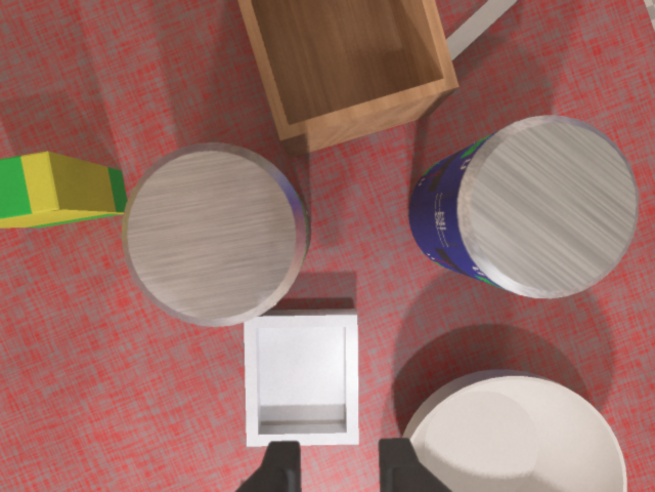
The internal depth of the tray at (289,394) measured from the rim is 1.3cm.
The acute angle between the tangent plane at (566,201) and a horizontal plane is 0°.
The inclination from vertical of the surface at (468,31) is 90°.
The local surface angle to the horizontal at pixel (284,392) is 0°.
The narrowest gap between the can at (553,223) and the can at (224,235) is 6.1cm.
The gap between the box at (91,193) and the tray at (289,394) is 9.7cm.
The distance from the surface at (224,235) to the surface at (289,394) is 14.7cm.
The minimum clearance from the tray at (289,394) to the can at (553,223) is 5.6cm.
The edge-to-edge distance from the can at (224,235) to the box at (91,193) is 4.1cm.
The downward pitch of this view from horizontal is 87°.
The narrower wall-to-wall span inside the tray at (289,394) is 5.4cm.
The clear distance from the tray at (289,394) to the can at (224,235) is 1.4cm.
